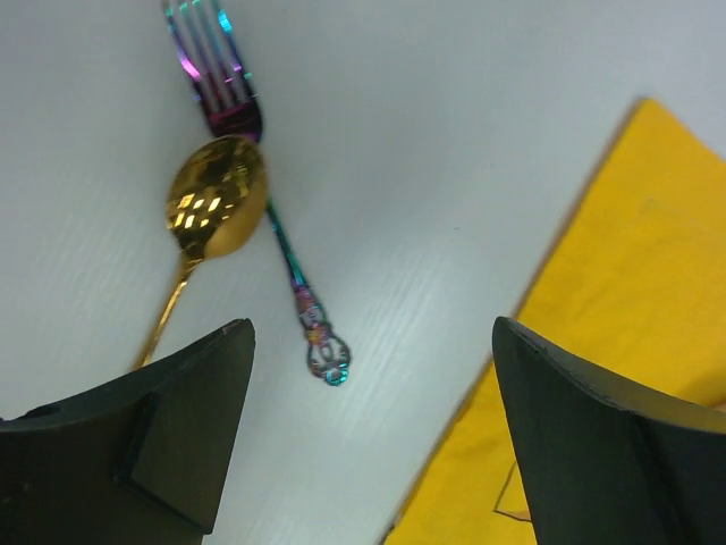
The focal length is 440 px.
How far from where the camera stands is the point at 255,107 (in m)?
0.210

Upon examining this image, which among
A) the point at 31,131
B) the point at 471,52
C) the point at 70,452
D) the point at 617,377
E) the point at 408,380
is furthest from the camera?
the point at 408,380

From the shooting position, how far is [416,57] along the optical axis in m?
0.225

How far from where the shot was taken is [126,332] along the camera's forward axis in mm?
224

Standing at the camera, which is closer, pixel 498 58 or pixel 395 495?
pixel 498 58

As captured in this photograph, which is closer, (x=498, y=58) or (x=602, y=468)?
(x=602, y=468)

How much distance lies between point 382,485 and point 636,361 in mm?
199

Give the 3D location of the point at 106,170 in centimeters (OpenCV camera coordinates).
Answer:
(-12.2, -4.7, 20.3)

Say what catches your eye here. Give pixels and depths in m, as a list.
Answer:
- iridescent fork (221, 80): 0.203 m
- gold spoon (217, 204): 0.193 m

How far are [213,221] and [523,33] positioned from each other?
18.9 centimetres

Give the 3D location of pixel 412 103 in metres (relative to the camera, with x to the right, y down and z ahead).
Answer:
(0.023, -0.088, 0.231)

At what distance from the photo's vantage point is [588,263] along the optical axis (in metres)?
0.283

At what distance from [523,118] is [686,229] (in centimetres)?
14.9

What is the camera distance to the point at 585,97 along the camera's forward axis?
0.254m

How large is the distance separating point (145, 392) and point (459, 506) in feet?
0.931

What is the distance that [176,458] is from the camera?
3.66 inches

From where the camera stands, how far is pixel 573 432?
89 millimetres

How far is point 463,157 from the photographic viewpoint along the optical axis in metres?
0.245
